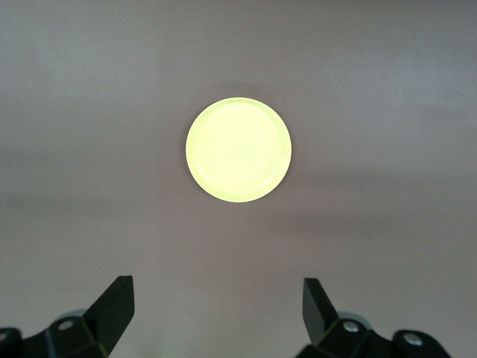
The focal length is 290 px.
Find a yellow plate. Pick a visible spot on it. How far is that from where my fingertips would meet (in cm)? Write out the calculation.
Where the fingertips would meet: at (221, 285), depth ≈ 16.4 cm
Yellow plate: at (239, 143), depth ≈ 51.6 cm
Forward = object depth − fingertip depth = 51.6 − 16.4 = 35.2 cm
Right of the fingertips ≈ 0.9 cm
Down from the fingertips ≈ -12.5 cm
Total distance = √(forward² + right² + down²) = √(35.2² + 0.9² + (-12.5)²) = 37.4 cm
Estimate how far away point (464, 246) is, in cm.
57.6
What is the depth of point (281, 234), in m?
0.562
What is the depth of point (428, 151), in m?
0.532
